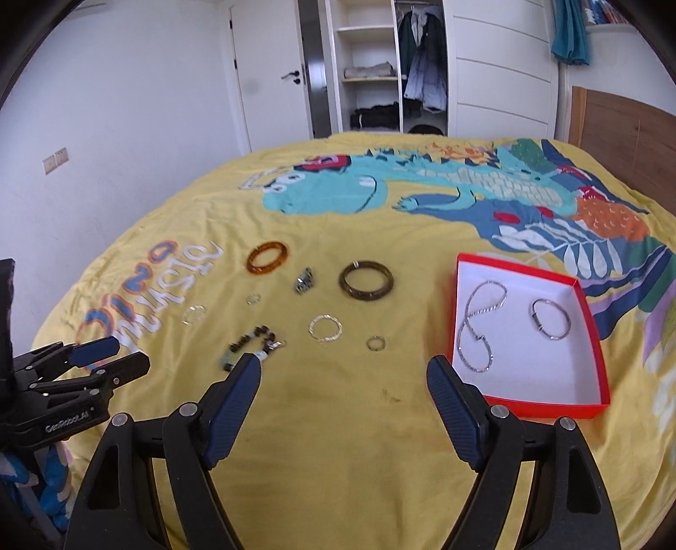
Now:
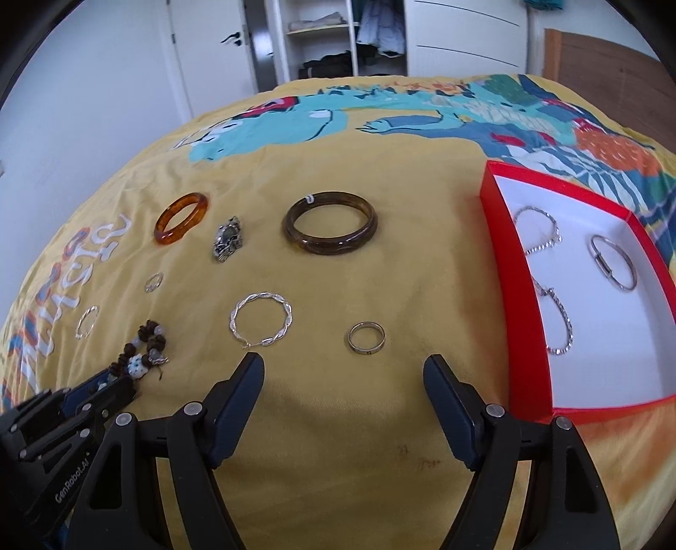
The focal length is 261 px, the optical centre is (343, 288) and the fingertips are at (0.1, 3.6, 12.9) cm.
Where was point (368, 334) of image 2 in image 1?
[378, 342]
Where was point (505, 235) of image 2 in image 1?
[454, 302]
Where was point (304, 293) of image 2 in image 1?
[348, 319]
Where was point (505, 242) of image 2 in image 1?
[453, 306]
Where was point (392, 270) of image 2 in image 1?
[395, 312]
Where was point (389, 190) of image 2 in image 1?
[404, 263]
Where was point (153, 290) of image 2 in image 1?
[254, 304]
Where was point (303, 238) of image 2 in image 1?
[350, 289]
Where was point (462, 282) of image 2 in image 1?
[428, 324]
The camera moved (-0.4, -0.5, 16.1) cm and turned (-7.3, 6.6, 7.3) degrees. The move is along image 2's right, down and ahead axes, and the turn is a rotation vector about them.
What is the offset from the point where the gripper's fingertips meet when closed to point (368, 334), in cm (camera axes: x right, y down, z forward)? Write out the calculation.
Match in image 1: (378, 342)
Lens distortion: small
With the camera's turn undone = (378, 342) rotated by (7.3, -6.6, -7.3) degrees = (352, 305)
Parallax in y = 305 − 334 = -29 px
Pixels from centre = 305 − 288 = 17 px
Depth = (focal length × move down − pixels from centre × move ahead) ÷ parallax = (261 × (-0.5) − 17 × 16.1) ÷ (-29) = (-130.5 − 273.7) ÷ (-29) = -404.2 ÷ (-29) = 13.9 cm
Right of the camera = (x − centre x) × depth ÷ focal length = (368 − 343) × 13.9 ÷ 261 = 1.3 cm
Down from the camera = (y − centre y) × depth ÷ focal length = (334 − 288) × 13.9 ÷ 261 = 2.4 cm
Offset = (right, down, depth) − fingertips = (1.3, 2.4, 13.9) − (0.1, 3.6, 12.9) = (1.2, -1.2, 1.0) cm
If I closed now, would that point be between the fingertips? maybe
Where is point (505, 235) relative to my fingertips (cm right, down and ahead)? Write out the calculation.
Match in image 1: (454, 302)
Lens distortion: too large to triangulate
Estimated depth ≈ 14.1 cm
Right of the camera ≈ 10.3 cm
Down from the camera ≈ -3.4 cm
Offset = (right, down, depth) − fingertips = (10.3, -3.4, 14.1) − (0.1, 3.6, 12.9) = (10.2, -7.0, 1.2) cm
If I closed now, would that point be between the fingertips? no
